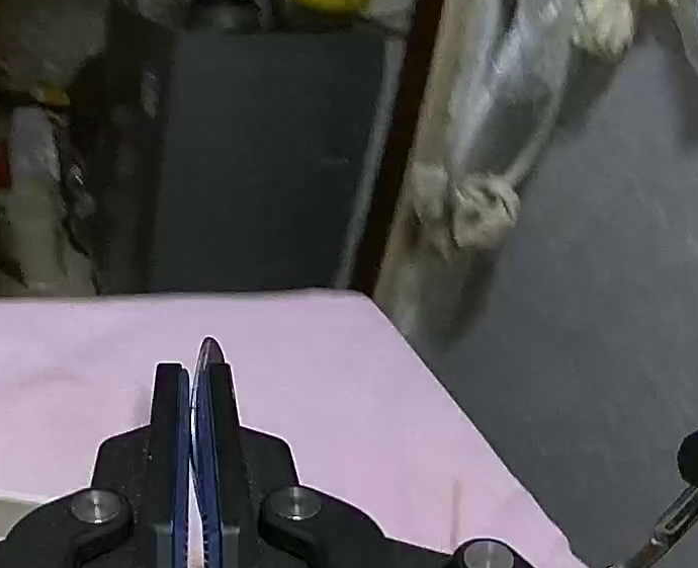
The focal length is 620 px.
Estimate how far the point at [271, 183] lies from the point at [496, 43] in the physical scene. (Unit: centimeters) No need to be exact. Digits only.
58
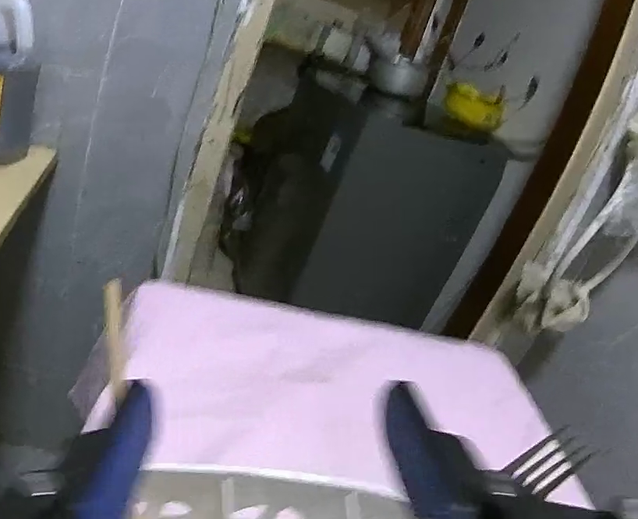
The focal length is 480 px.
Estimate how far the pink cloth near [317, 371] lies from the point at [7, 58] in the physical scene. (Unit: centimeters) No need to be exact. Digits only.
50
